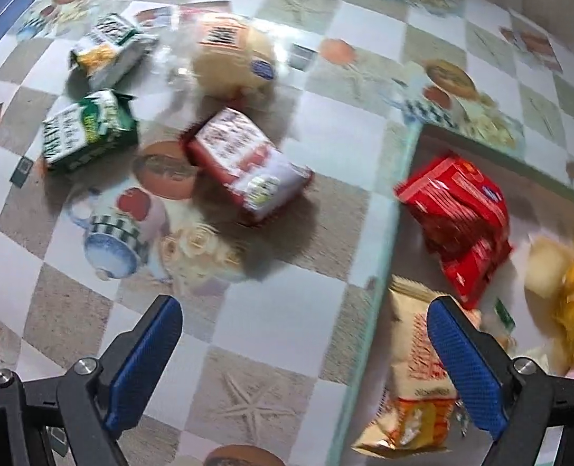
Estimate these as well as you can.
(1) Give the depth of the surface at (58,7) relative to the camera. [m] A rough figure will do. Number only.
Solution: 0.24
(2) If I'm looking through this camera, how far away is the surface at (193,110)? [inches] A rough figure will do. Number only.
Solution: 8
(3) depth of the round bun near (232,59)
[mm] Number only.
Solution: 179
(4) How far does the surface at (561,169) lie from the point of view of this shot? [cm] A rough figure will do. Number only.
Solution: 23
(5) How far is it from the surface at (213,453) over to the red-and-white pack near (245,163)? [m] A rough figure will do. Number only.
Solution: 0.18
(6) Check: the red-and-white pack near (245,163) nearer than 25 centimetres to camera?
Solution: Yes.
